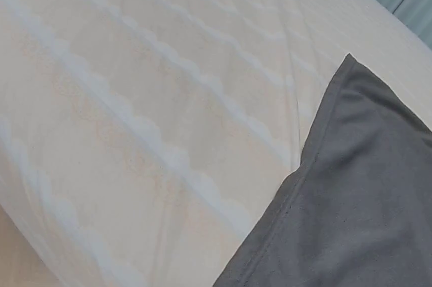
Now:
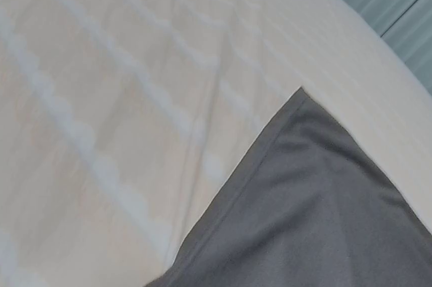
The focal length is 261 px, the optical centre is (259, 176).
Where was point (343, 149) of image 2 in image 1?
[388, 102]
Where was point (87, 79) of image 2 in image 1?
[197, 47]
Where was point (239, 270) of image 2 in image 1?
[339, 176]
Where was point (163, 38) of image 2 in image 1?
[237, 20]
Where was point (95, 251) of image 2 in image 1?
[242, 159]
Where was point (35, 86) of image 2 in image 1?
[160, 51]
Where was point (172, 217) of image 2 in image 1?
[287, 139]
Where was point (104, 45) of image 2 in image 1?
[198, 25]
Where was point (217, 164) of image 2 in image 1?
[305, 107]
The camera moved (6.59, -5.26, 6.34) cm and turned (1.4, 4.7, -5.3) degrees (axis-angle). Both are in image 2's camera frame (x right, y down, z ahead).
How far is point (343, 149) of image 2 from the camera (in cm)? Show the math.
Same point in image 1: (388, 102)
Lens distortion: too large to triangulate
Depth by eye ≈ 31.1 cm
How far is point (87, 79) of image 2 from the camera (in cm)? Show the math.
Same point in image 1: (197, 47)
Lens distortion: too large to triangulate
Depth by eye ≈ 17.6 cm
